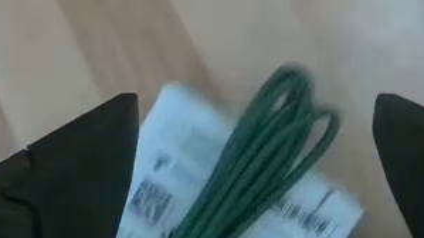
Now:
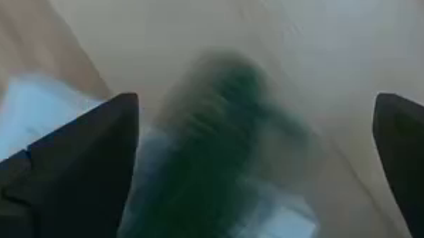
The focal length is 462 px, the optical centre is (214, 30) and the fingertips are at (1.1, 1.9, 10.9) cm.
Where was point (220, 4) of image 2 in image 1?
[304, 39]
